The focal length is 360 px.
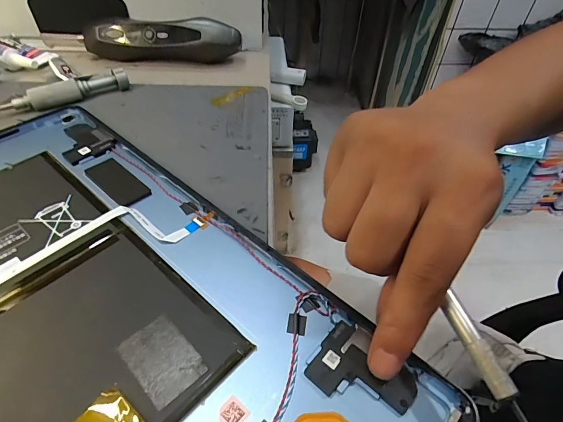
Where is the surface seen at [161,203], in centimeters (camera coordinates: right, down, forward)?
(-7.1, -0.4, 21.1)

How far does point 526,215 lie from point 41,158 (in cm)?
157.2

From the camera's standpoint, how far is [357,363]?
0.15 meters

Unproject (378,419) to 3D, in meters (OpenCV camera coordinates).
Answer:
(0.037, 0.081, 0.135)

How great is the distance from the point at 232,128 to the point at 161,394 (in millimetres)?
188

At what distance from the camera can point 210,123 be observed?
0.27 m

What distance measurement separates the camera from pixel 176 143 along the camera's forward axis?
25.0 cm

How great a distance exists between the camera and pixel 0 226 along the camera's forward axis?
7.45 inches

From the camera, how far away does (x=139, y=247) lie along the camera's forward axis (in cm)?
18.4

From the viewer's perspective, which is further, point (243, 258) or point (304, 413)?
point (243, 258)

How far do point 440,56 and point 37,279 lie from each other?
1.23 m

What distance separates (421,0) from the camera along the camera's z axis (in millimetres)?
1196

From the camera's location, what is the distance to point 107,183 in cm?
21.8

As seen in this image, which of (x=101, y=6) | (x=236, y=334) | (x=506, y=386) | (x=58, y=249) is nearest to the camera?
(x=506, y=386)

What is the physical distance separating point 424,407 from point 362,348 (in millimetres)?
31

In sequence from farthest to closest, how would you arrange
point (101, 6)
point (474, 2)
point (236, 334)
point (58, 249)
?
point (474, 2) > point (101, 6) > point (58, 249) > point (236, 334)

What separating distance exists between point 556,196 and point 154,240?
160.7cm

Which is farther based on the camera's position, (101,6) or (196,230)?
(101,6)

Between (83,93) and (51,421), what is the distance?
244 mm

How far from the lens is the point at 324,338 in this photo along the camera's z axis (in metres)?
0.15

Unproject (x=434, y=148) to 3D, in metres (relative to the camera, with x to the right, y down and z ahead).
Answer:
(0.057, -0.023, 0.135)

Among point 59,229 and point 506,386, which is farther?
point 59,229

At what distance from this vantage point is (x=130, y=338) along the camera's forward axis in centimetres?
15.1
